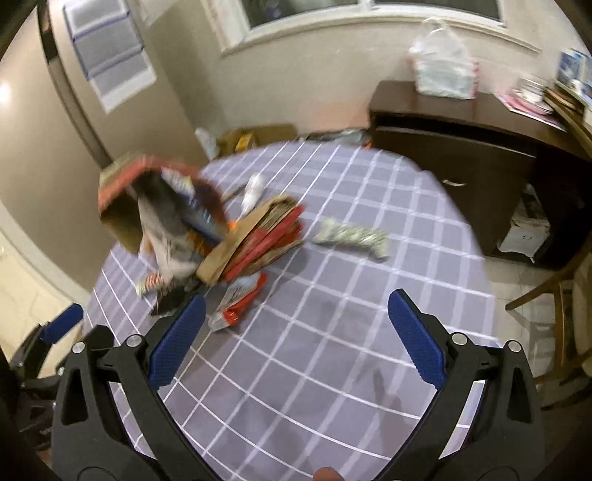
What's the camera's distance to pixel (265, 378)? 161 millimeters
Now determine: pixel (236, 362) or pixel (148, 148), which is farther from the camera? Pixel (148, 148)
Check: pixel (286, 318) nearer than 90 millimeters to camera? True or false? False
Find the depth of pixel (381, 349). 155 millimeters
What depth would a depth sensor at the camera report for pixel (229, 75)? 1095 millimeters
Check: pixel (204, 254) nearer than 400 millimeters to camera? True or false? True
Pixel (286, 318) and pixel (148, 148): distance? 981 millimeters
